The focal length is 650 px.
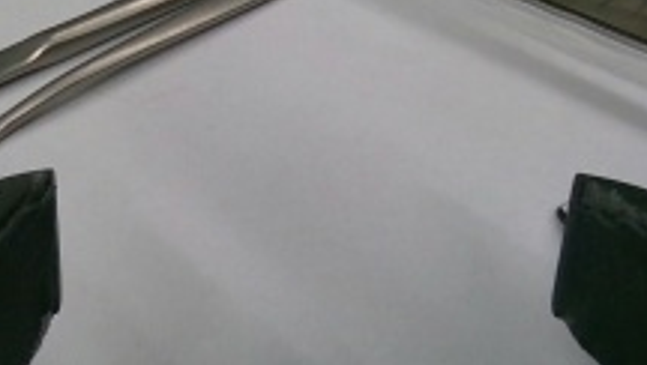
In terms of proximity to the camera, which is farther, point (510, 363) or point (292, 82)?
point (292, 82)

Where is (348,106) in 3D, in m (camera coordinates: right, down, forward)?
(0.006, -0.021, 0.179)

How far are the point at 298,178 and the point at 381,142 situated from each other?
0.080ft

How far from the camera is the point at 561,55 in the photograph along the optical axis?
0.194m

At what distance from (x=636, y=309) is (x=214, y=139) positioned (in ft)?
0.365

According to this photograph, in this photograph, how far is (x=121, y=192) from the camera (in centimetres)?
15.9

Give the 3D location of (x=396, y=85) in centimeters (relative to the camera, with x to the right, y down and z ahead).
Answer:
(2.0, -2.7, 18.4)

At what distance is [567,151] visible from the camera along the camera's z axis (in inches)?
6.75

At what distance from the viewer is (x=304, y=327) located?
140 mm

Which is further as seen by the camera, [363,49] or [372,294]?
[363,49]

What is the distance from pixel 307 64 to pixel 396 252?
0.065m

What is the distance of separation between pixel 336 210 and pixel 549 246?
0.157ft

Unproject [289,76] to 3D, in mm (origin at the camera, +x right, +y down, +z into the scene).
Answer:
(-10, -30, 185)

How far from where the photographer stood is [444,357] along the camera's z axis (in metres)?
0.137

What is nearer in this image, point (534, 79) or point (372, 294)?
point (372, 294)

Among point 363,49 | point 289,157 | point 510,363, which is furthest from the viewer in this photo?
point 363,49

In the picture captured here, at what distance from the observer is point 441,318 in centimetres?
14.3

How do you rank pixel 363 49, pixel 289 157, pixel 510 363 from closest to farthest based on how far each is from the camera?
pixel 510 363, pixel 289 157, pixel 363 49

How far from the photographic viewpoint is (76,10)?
0.200 m

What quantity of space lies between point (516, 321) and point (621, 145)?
0.200ft

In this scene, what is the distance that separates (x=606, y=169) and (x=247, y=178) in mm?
89

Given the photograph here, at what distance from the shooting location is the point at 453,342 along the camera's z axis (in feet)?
0.457

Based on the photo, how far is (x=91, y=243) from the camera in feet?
0.494
